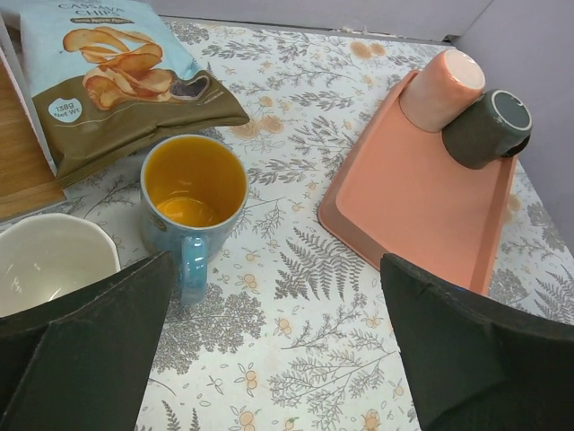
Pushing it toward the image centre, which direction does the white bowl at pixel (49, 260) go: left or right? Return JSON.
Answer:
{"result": "right"}
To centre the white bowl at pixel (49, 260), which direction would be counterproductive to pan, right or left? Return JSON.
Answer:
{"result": "right"}
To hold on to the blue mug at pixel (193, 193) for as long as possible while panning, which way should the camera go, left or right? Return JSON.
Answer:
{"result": "left"}
